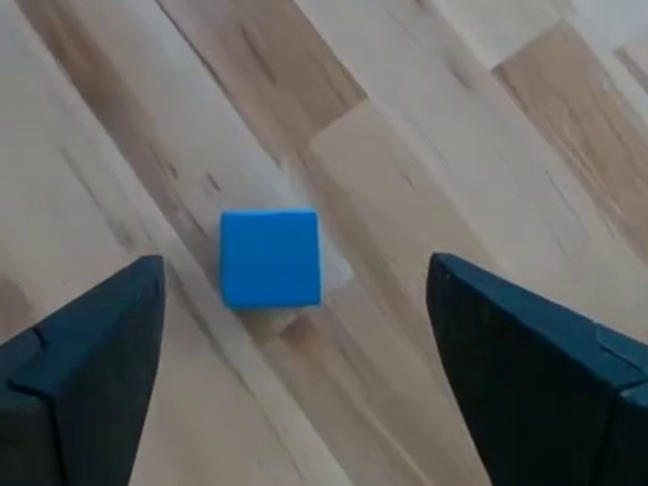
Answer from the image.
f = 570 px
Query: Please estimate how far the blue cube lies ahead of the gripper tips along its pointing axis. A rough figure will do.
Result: 60 mm ahead.
